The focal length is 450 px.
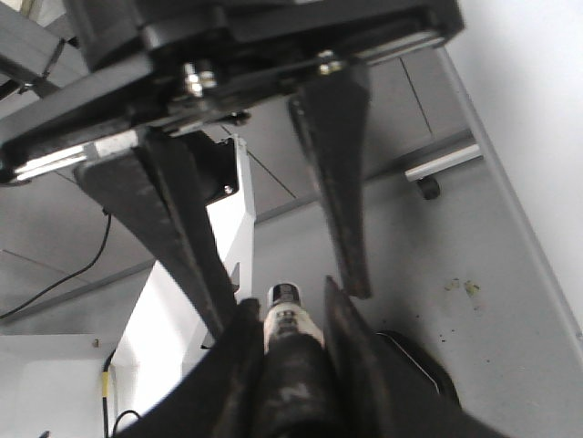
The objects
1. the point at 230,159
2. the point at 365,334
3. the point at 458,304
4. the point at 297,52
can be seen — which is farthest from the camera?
the point at 458,304

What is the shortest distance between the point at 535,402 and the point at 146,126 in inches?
40.30

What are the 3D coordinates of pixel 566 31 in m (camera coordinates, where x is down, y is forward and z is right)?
(-0.138, 0.352, 0.216)

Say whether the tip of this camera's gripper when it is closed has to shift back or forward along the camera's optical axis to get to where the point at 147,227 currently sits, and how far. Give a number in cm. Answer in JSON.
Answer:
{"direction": "forward", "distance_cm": 2.8}

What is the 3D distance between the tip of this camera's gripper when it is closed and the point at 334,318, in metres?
0.021

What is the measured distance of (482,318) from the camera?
3.358 feet

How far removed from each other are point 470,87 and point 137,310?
476 millimetres

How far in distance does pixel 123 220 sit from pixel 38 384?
1.582ft

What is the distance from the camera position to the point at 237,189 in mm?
498

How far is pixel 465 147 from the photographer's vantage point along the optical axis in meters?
1.199

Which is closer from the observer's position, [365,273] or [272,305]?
[272,305]

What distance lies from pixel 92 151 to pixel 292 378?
0.339 feet

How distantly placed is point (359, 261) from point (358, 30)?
75mm

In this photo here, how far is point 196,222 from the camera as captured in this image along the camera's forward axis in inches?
5.93

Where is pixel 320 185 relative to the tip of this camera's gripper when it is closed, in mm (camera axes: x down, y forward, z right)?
(-39, 27, 7)

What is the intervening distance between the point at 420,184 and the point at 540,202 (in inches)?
33.81

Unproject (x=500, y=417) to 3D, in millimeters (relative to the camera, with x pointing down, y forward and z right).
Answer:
(425, 923, 432)

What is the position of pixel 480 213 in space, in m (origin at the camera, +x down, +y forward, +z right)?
(0.014, 1.142, 0.486)

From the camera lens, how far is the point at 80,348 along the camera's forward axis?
0.585 metres

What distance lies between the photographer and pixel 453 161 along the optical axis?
1.202 meters

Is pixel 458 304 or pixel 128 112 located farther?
pixel 458 304

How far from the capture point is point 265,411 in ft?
0.220

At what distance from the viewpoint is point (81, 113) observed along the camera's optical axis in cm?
13.6

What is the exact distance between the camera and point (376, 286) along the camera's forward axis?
1.180 meters

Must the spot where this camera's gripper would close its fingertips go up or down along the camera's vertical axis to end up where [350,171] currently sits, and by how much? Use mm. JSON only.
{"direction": "up", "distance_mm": 44}

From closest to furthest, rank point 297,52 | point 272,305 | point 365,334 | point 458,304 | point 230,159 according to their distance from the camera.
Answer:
point 365,334 < point 272,305 < point 297,52 < point 230,159 < point 458,304

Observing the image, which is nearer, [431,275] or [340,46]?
[340,46]
